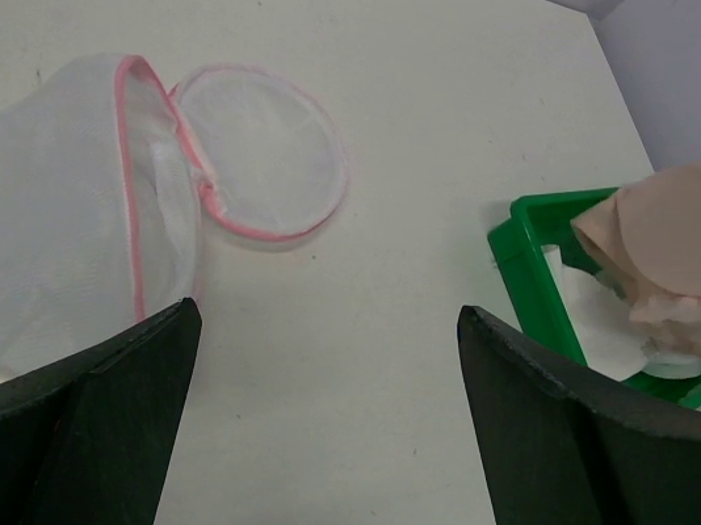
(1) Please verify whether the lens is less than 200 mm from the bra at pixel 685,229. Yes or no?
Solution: no
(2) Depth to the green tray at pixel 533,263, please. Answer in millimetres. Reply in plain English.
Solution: Measured from the camera, the green tray at pixel 533,263 is 484 mm away.
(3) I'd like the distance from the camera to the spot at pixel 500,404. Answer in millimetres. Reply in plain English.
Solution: Relative to the camera, the spot at pixel 500,404 sits at a depth of 111 mm.
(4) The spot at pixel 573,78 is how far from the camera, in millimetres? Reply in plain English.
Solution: The estimated depth of the spot at pixel 573,78 from the camera is 750 mm.
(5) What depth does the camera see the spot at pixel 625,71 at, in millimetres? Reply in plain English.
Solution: Measured from the camera, the spot at pixel 625,71 is 844 mm away.
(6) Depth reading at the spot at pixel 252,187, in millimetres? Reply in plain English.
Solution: The camera is separated from the spot at pixel 252,187 by 424 mm.
